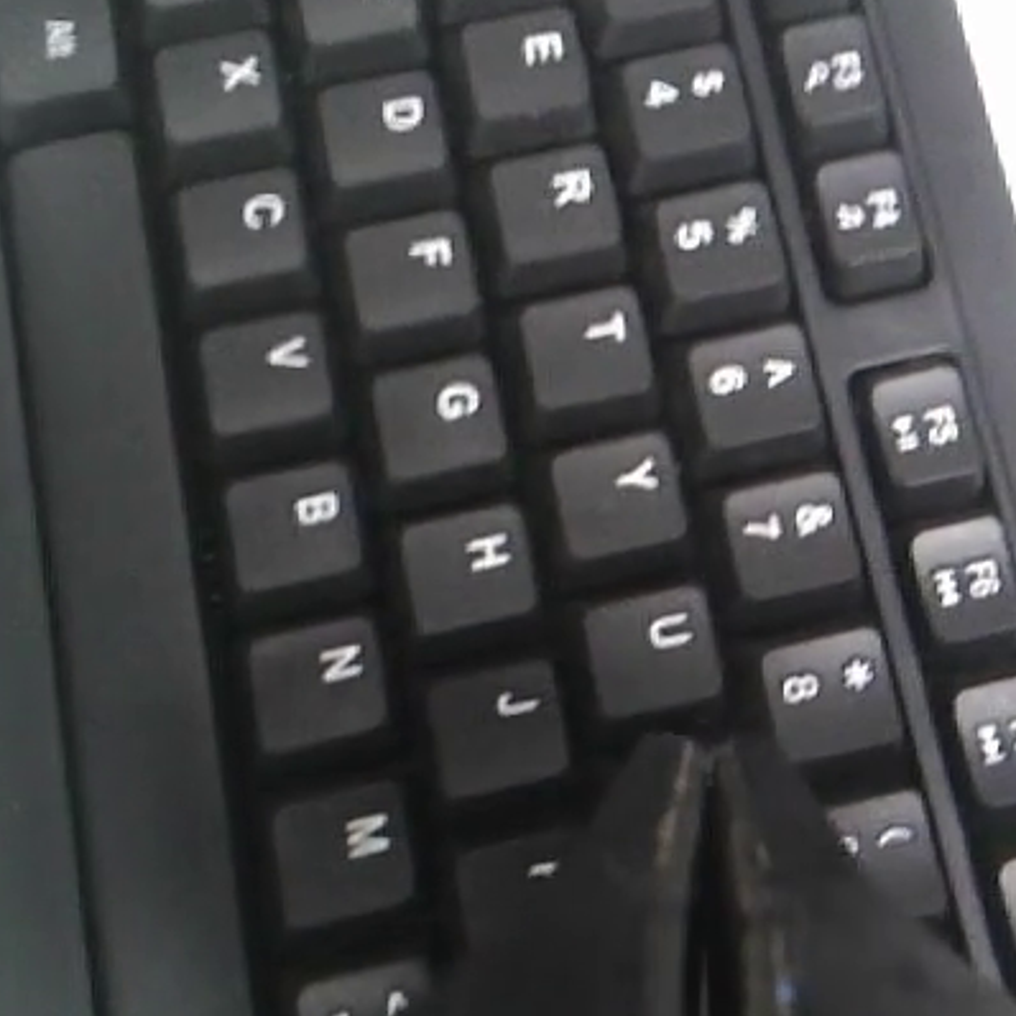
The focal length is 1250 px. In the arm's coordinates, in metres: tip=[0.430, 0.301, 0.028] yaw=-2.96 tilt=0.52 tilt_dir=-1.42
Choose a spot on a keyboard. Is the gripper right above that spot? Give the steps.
Keyboard: at (430, 404)
Where the gripper would land: (699, 871)
Error right in the picture: about -0.033 m
Error up in the picture: about 0.054 m
Picture right, in the arm's axes = (cos(yaw), sin(yaw)) = (cos(-2.96), sin(-2.96)) = (-0.984, -0.181)
Picture up, in the arm's axes = (-sin(yaw), cos(yaw)) = (0.181, -0.984)
Move = error right * picture right + error up * picture up = -0.033 * (-0.984, -0.181) + 0.054 * (0.181, -0.984) = (0.042, -0.047) m
Goal = tip + move = (0.430, 0.301) + (0.042, -0.047) = (0.472, 0.254) m
Distance to move = sqrt(0.042^2 + (-0.047)^2) = 0.063 m
Lined up (within 0.02 m)? 0.063 >= 0.02, so no
